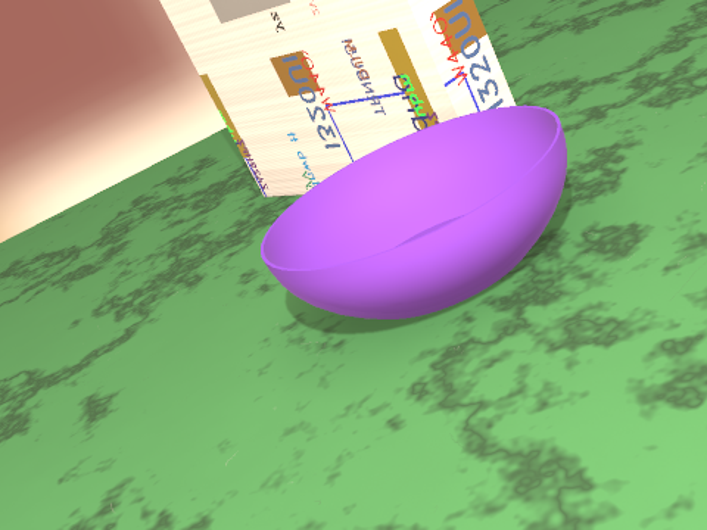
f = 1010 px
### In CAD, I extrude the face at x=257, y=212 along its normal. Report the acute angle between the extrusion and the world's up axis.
about 0 deg

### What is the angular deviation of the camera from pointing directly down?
about 70 deg

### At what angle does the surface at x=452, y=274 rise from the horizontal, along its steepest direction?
about 59 deg

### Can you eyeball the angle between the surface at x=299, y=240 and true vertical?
about 20 deg

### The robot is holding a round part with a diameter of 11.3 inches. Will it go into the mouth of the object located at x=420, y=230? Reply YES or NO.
NO

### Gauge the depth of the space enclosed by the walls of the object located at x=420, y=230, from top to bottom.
about 1.7 inches

